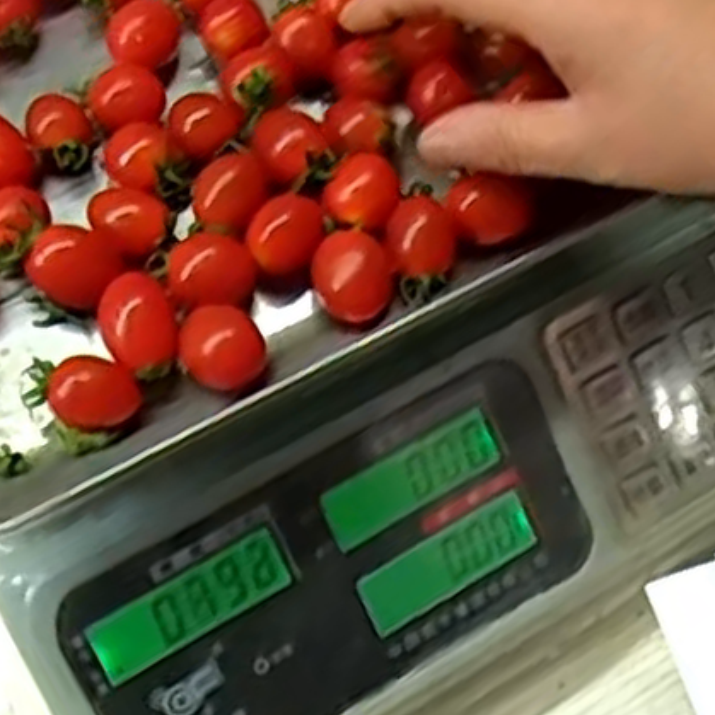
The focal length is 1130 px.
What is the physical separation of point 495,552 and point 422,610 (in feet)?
0.11

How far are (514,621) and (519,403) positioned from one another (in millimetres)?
78

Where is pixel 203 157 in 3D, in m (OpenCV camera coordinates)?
(-0.049, -0.064, 0.358)

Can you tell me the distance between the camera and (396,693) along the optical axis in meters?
0.39

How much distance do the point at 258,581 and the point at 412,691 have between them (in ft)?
0.23

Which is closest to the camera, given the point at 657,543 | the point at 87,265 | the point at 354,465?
the point at 87,265

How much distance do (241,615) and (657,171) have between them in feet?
0.63

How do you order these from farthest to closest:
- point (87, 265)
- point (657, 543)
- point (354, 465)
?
1. point (657, 543)
2. point (354, 465)
3. point (87, 265)

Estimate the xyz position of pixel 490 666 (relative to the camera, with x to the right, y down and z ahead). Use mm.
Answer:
(47, 109, 409)

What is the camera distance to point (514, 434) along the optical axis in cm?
39.8

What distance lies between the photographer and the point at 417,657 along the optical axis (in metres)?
0.40

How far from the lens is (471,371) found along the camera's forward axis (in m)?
0.39

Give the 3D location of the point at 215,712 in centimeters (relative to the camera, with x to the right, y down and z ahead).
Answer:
(-4.6, 11.5, 37.4)

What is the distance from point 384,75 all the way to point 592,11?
0.08 metres

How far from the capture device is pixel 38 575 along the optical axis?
1.144ft

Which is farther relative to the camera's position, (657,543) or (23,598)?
(657,543)

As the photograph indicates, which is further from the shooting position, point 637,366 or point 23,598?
point 637,366

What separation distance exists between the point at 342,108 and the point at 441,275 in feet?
0.23

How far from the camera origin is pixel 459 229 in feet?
1.16

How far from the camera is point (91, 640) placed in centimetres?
35.7

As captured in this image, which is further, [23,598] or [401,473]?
[401,473]

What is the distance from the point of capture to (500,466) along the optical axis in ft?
1.30

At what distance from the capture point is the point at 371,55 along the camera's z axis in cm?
36.7
